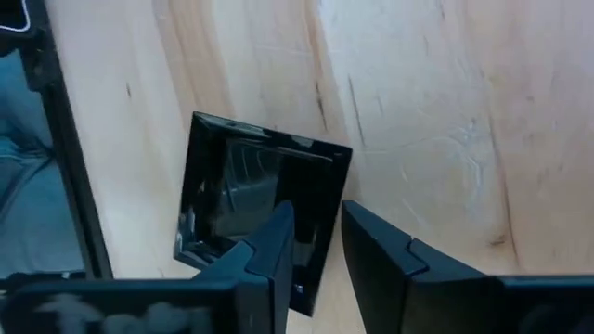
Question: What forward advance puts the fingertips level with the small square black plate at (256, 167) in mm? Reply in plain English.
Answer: Counting only the direction the gripper points, the small square black plate at (256, 167) is ahead of the jaw tips by 19mm.

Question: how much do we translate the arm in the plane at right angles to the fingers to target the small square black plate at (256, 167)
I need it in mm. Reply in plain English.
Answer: For the TCP to aim directly at the small square black plate at (256, 167), the required in-plane correction is 26mm left and 12mm up.

